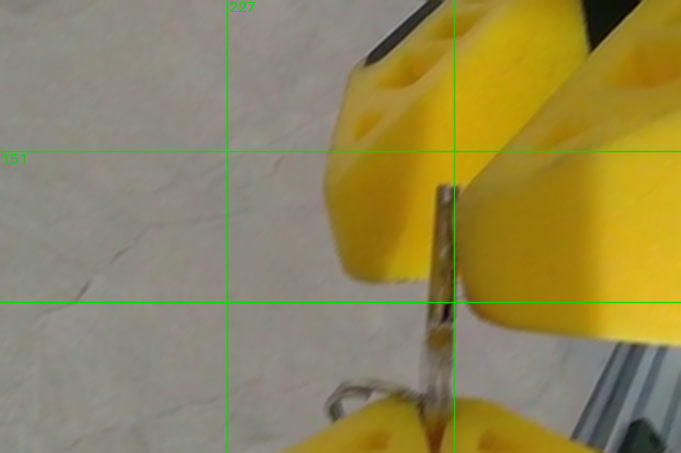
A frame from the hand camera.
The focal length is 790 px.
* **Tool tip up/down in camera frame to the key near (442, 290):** up
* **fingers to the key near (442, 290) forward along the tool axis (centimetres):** 0.8
